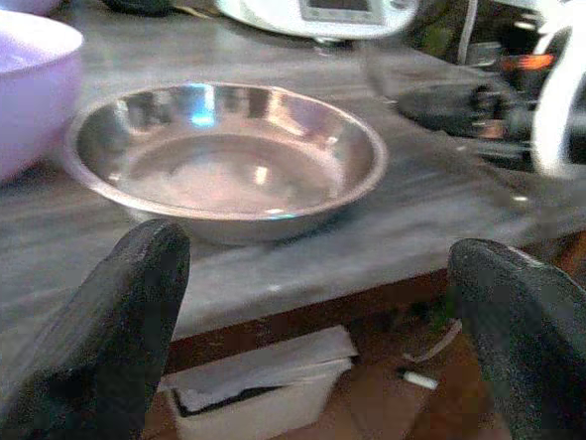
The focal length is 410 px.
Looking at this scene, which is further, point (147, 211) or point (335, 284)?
point (335, 284)

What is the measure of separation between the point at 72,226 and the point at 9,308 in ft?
0.156

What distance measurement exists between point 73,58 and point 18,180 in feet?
0.234

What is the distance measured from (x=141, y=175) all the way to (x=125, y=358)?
0.541 ft

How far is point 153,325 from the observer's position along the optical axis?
7.6cm

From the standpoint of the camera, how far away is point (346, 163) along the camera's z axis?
9.37 inches

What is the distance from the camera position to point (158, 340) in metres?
0.080

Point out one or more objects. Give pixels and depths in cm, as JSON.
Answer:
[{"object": "steel bowl", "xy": [229, 158], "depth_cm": 24.5}]

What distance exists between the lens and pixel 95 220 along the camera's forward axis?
0.628 ft

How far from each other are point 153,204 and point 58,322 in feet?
0.307

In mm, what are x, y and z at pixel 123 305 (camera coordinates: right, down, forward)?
(-28, 14, 66)

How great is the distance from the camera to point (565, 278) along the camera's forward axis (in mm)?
75

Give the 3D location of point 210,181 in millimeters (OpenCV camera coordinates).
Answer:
(-47, -22, 229)

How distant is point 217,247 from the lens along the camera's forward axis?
0.188 m

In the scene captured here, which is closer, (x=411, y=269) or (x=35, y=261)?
(x=35, y=261)

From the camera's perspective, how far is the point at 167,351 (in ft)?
0.280

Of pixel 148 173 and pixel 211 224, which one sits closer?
pixel 211 224

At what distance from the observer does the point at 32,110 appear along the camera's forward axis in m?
0.169
